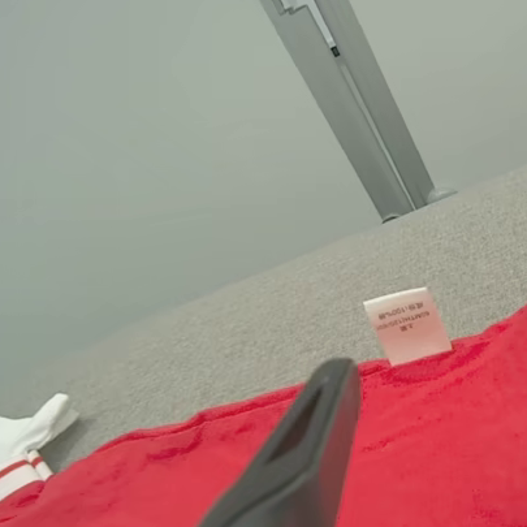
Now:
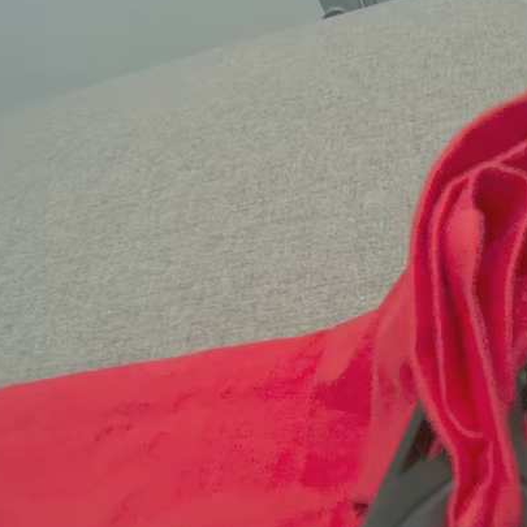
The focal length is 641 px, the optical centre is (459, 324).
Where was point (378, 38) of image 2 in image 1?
[463, 218]
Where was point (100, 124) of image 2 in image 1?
[214, 327]
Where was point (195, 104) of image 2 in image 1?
[303, 297]
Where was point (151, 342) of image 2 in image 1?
hidden
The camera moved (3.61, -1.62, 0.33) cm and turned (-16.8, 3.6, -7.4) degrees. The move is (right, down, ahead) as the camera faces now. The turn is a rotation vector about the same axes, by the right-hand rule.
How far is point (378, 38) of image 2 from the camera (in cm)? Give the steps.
In image 1: (463, 218)
Lens distortion: small
With the camera's turn undone = (463, 218) rotated by (16.8, -3.6, 7.4) degrees = (449, 8)
Shift in x = 449 − 378 = 71 px
Pixels from centre = 449 − 459 = -10 px
Depth = (focal length × move right − pixels from centre × move ahead) ÷ shift = (641 × 3.61 − (-10) × 0.33) ÷ 71 = (2314.01 − (-3.3)) ÷ 71 = 2317.31 ÷ 71 = 32.6 cm
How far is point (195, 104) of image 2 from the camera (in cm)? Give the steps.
In image 1: (303, 297)
Lens distortion: small
With the camera's turn undone = (303, 297) rotated by (16.8, -3.6, 7.4) degrees = (266, 74)
Shift in x = 266 − 195 = 71 px
Pixels from centre = 266 − 459 = -193 px
Depth = (focal length × move right − pixels from centre × move ahead) ÷ shift = (641 × 3.61 − (-193) × 0.33) ÷ 71 = (2314.01 − (-63.69)) ÷ 71 = 2377.7 ÷ 71 = 33.5 cm
